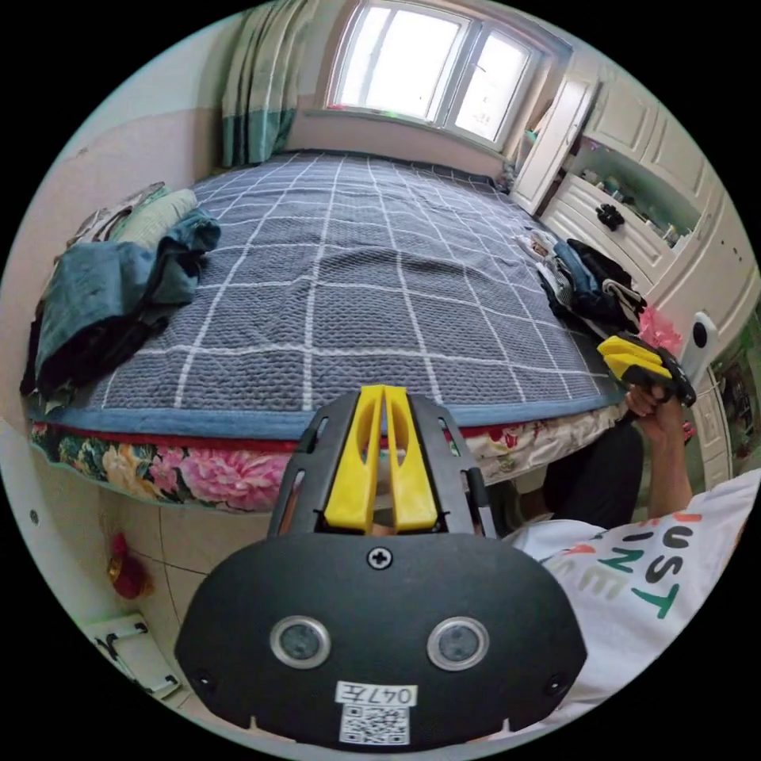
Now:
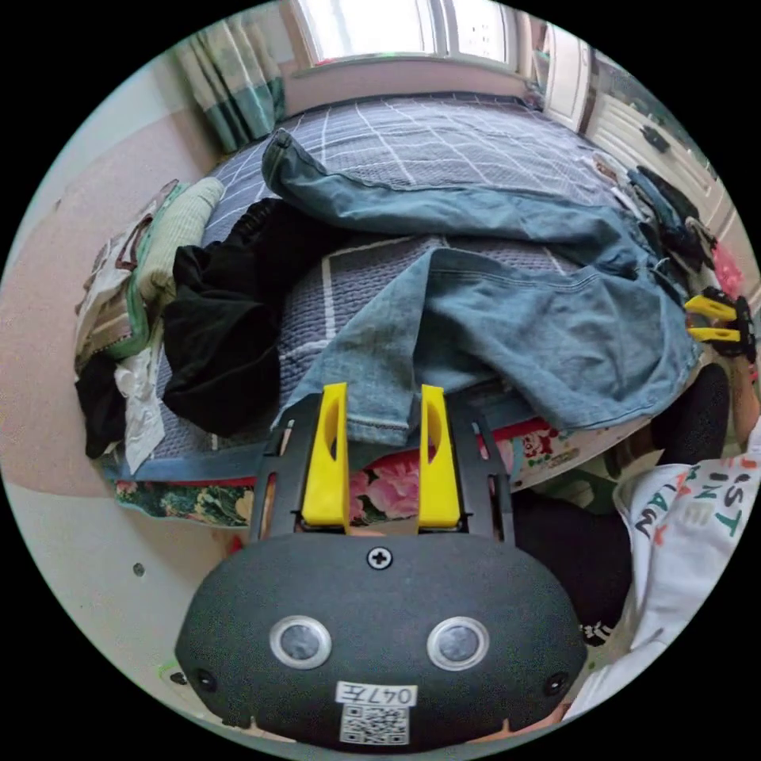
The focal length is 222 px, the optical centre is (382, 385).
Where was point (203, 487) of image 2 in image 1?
[88, 437]
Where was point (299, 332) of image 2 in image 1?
[179, 337]
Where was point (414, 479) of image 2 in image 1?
[212, 464]
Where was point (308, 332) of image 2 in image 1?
[184, 338]
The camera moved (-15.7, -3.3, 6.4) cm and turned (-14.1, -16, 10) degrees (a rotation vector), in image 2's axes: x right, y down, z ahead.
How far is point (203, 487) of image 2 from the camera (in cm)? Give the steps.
In image 1: (88, 437)
Lens distortion: too large to triangulate
Depth ≈ 23.7 cm
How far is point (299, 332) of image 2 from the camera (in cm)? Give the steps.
In image 1: (179, 337)
Lens distortion: too large to triangulate
Depth ≈ 26.4 cm
